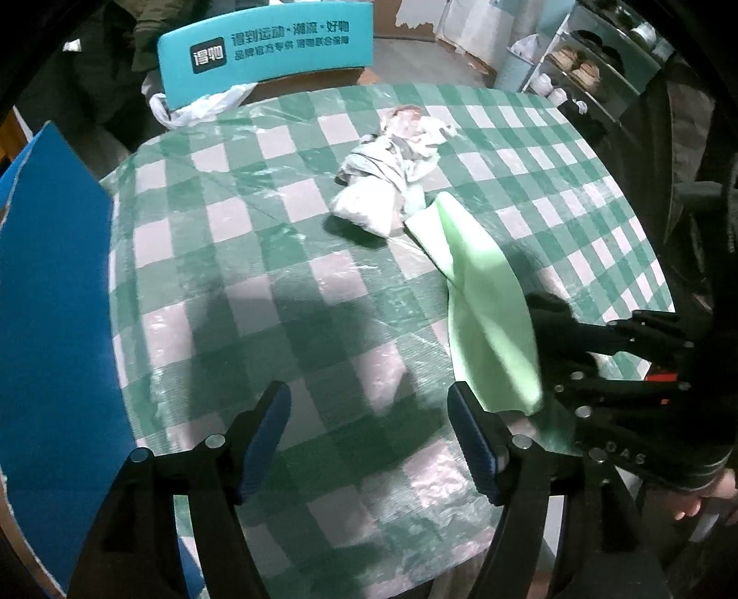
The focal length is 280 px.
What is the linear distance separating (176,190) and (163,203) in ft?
0.048

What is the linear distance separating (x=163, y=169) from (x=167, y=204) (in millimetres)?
42

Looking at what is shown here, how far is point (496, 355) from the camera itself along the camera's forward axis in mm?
139

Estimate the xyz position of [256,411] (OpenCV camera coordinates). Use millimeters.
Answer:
(-38, 34, 87)

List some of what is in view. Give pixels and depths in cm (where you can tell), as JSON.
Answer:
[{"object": "blue board", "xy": [51, 300]}, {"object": "checked bench", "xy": [231, 286], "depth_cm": 16.1}]

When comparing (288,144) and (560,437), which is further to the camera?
(288,144)

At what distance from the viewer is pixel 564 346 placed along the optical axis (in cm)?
12.8

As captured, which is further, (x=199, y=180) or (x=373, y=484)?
(x=199, y=180)

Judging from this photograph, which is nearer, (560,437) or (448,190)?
(560,437)

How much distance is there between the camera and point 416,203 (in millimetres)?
198

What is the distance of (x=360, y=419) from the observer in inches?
6.10

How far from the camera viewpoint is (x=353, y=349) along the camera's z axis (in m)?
0.169

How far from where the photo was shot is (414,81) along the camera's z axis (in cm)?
87.1

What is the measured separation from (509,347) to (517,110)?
34.9cm

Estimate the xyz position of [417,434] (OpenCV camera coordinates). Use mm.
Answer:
(30, 74, 156)

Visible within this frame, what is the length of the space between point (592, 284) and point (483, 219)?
13.9 cm

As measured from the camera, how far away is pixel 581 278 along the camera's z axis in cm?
22.1

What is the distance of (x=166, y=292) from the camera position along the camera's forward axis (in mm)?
145
